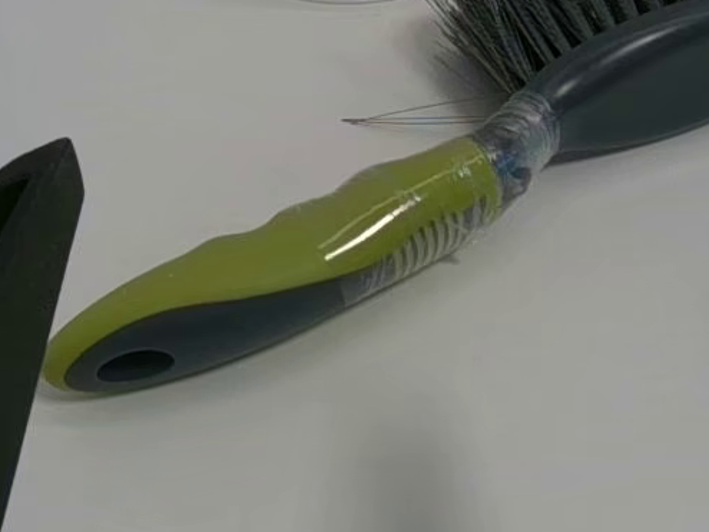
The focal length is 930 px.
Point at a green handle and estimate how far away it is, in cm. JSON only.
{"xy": [265, 280], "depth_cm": 20.7}
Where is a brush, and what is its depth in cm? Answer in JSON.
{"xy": [661, 5], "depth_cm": 27.4}
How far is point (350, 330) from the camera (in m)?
0.229
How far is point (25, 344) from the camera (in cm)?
10.0
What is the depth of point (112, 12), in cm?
33.4
